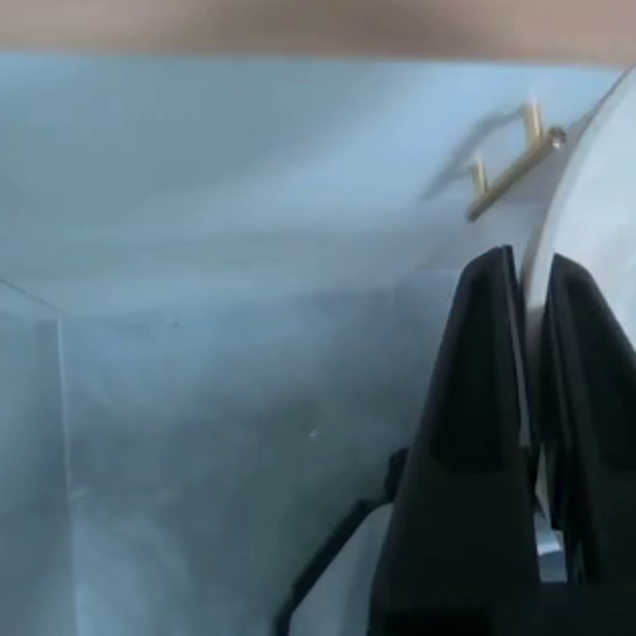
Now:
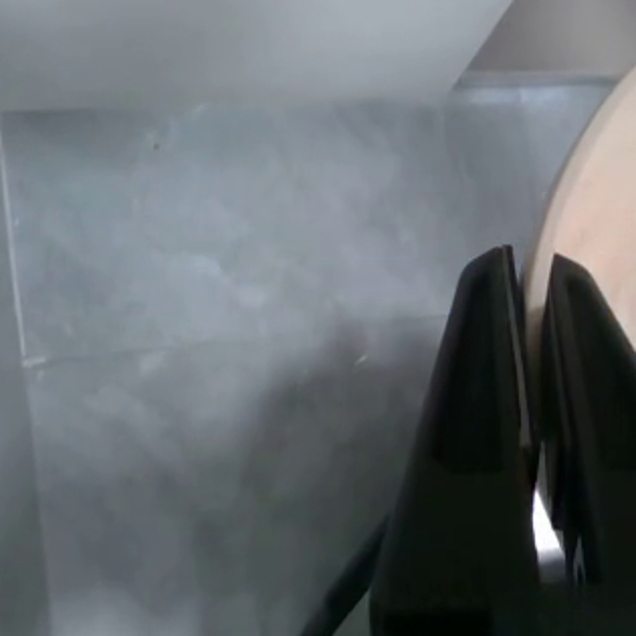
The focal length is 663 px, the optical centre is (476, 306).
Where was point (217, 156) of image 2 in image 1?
[220, 331]
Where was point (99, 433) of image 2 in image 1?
[124, 549]
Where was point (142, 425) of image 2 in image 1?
[157, 542]
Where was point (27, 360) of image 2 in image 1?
[71, 494]
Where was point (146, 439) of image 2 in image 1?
[160, 553]
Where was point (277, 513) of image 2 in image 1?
[261, 610]
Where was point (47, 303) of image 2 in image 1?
[89, 449]
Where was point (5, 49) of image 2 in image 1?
[90, 295]
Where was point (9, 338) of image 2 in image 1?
[61, 478]
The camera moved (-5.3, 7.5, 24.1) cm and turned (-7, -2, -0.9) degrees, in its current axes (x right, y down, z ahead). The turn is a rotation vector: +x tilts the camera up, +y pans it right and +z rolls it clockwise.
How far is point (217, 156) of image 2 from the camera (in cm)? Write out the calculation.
Match in image 1: (220, 331)
Lens distortion: small
Without the rotation = (220, 331) rotated by (7, 2, 0.9) degrees = (246, 246)
Shift in y = 246 - 156 = 90 px
Pixels from centre = 246 - 306 = -60 px
Depth = (focal length * move down - pixels from centre * move ahead) / shift = (663 * 7.5 - (-60) * 24.1) / 90 = (4972.5 - (-1446)) / 90 = 6418.5 / 90 = 71.3 cm
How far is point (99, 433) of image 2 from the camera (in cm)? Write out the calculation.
Match in image 1: (124, 549)
Lens distortion: small
Without the rotation = (124, 549) rotated by (7, 2, 0.9) degrees = (162, 452)
Shift in x = 162 - 99 = 63 px
Pixels from centre = 162 - 476 = -314 px
Depth = (focal length * move right - pixels from centre * move ahead) / shift = (663 * (-5.3) - (-314) * 24.1) / 63 = (-3513.9 - (-7567.4)) / 63 = 4053.5 / 63 = 64.3 cm
